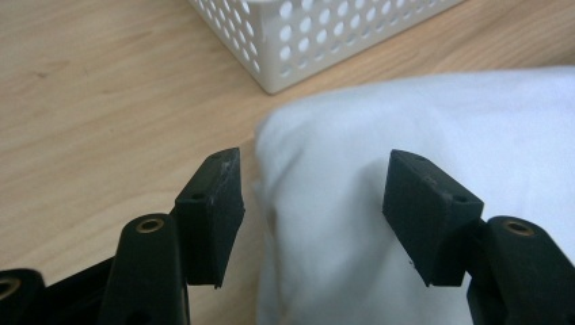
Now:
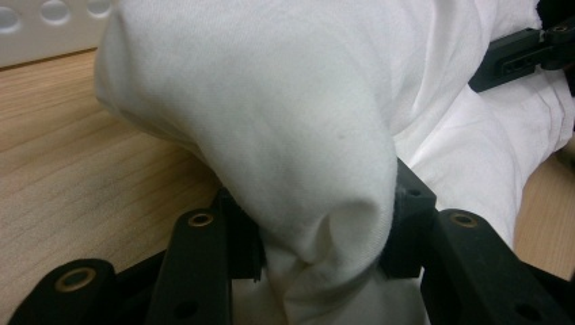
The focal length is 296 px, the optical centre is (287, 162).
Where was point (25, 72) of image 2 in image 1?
[285, 93]
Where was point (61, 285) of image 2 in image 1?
on the gripper
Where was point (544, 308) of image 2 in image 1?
on the gripper
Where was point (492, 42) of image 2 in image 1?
out of view
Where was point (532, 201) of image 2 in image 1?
out of view
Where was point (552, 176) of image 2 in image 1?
out of view
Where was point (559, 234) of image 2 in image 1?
out of view
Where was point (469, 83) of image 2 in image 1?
out of view
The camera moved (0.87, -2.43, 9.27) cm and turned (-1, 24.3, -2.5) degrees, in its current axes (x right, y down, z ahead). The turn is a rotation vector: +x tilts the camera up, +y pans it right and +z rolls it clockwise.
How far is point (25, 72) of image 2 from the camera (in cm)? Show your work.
Match in image 1: (285, 93)
Lens distortion: small
Without the rotation = (285, 93) rotated by (1, -24.3, 2.5) degrees = (154, 77)
Parallax in x = 154 - 25 = 129 px
Pixels from centre = 154 - 287 = -133 px
Depth = (focal length * move right - pixels from centre * move ahead) / parallax = (296 * 0.87 - (-133) * 9.27) / 129 = (257.52 - (-1232.91)) / 129 = 1490.43 / 129 = 11.6 cm
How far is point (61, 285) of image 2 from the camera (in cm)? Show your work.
Match in image 1: it moves with the camera, so can't triangulate
Depth ~ 5.5 cm
